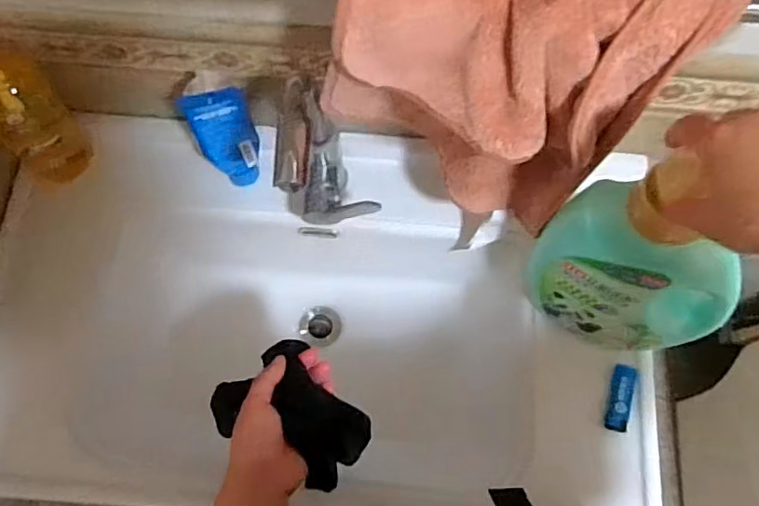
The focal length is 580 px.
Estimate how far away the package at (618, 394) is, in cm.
63.0
